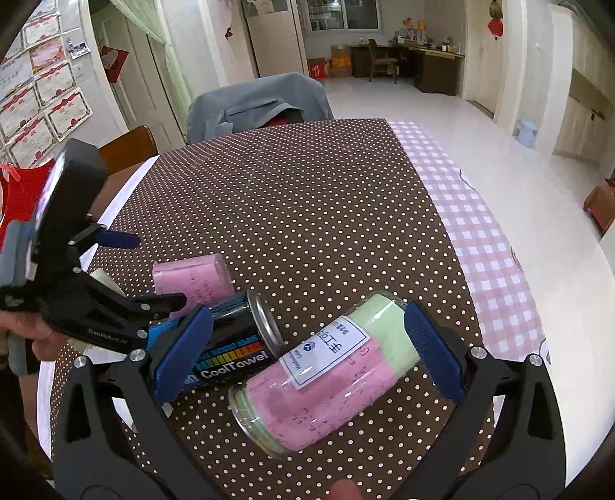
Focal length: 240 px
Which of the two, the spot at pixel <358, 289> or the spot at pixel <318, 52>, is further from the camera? the spot at pixel <318, 52>
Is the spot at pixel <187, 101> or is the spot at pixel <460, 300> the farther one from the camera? the spot at pixel <187, 101>
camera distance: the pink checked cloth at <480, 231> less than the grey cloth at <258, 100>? yes
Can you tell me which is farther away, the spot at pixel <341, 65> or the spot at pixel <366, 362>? the spot at pixel <341, 65>
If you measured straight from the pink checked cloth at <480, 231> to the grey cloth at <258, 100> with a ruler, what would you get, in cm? 71.9 cm
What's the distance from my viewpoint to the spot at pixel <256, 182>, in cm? 36.7 cm
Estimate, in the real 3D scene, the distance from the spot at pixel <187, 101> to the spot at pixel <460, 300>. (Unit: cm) 230.9 cm
